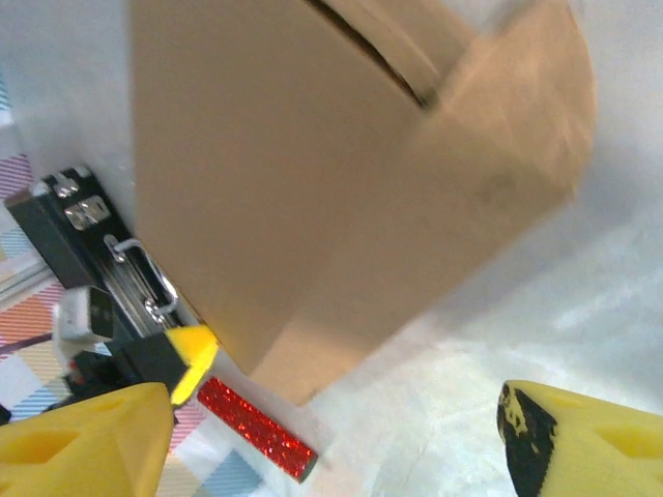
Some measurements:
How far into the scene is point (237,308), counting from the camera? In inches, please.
about 11 inches
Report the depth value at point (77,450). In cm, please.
about 6 centimetres
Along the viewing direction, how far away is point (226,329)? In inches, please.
about 13 inches
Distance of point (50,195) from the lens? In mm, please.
about 444 millimetres
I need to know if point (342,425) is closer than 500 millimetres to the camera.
yes
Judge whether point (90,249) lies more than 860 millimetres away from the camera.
no
